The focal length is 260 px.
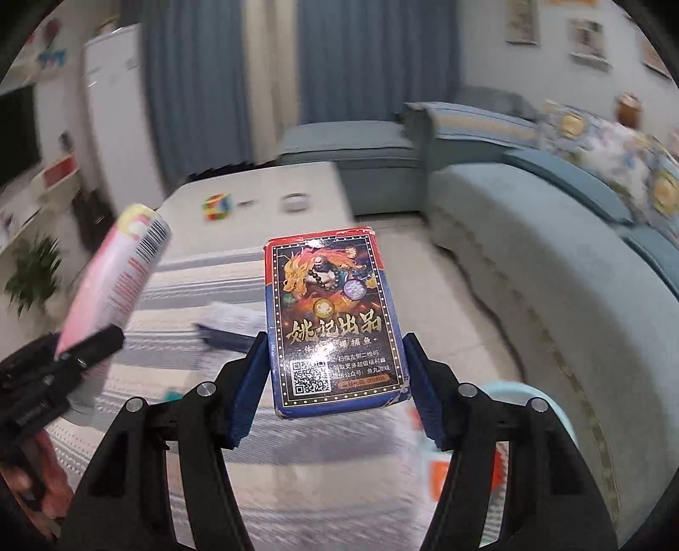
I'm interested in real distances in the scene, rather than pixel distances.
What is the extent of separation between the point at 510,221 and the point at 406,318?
47.1cm

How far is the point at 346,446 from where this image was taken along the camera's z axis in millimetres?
229

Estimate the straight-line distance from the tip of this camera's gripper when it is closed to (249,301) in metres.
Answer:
0.31

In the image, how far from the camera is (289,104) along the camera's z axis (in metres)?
1.77

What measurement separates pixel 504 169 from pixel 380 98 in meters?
1.46

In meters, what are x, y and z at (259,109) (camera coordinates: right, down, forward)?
(-0.642, -1.330, 1.728)

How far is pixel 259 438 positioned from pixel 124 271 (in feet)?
0.71

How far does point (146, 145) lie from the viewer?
55.92 inches

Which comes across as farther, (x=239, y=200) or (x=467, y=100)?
(x=467, y=100)

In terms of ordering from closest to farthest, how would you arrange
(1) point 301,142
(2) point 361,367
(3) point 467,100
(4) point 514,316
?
(2) point 361,367
(4) point 514,316
(1) point 301,142
(3) point 467,100

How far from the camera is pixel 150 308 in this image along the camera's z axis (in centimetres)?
39.2

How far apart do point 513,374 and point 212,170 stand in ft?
8.07

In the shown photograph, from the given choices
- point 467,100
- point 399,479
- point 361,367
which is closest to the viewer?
point 361,367

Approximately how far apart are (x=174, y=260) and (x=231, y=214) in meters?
0.23

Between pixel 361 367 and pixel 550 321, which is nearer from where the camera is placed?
pixel 361 367

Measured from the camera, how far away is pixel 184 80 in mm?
1403

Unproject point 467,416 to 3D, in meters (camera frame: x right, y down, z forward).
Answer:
(0.038, 0.042, 0.063)

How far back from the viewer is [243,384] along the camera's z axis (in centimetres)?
8.0

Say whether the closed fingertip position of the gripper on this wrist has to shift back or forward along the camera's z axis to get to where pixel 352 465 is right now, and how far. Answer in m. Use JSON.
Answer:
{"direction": "forward", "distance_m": 0.083}

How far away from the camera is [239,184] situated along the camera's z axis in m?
0.88

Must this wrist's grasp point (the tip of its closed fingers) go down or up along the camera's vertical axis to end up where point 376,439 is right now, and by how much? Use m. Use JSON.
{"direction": "down", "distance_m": 0.135}

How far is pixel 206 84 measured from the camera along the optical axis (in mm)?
1487

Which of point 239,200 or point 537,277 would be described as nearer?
point 537,277

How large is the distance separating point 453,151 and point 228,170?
185.2 cm

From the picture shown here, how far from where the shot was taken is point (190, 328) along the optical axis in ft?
1.18

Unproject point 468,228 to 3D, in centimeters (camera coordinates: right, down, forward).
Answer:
(48.3, -17.4, 88.1)

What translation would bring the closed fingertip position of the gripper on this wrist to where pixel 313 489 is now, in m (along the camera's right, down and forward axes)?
(-0.026, 0.173, 0.062)
